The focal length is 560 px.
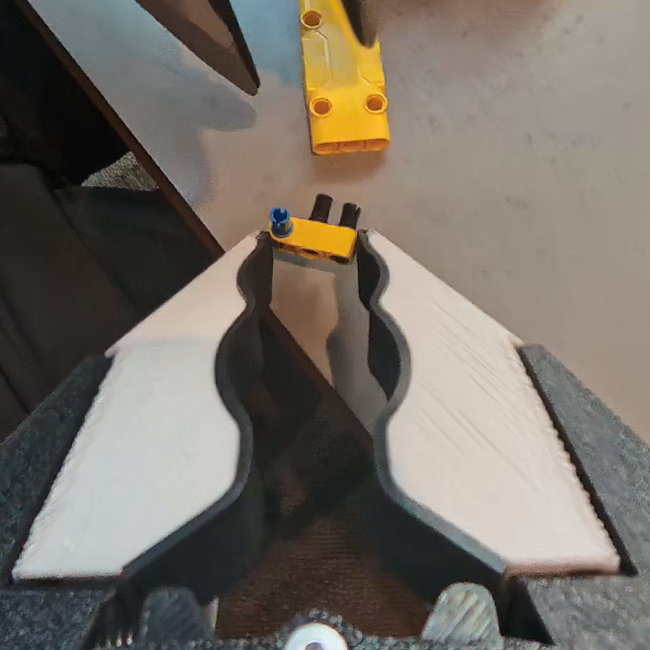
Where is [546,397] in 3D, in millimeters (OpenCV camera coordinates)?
(34, 11, 88)

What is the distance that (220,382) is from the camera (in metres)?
0.090

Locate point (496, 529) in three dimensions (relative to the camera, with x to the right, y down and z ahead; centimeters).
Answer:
(2.0, 2.4, 6.9)

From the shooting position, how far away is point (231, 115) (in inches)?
6.84

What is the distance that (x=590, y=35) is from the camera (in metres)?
0.184

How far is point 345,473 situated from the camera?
0.153 metres

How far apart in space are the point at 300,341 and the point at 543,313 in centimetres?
6.9

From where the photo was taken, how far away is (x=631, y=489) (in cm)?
7.4

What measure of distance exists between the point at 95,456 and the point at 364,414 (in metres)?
0.087

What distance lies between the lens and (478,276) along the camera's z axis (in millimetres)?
163

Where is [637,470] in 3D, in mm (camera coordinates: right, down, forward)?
(41, 19, 76)

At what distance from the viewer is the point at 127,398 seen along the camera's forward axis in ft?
0.281

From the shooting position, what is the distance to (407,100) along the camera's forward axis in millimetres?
177

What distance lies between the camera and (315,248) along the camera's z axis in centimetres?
14.6
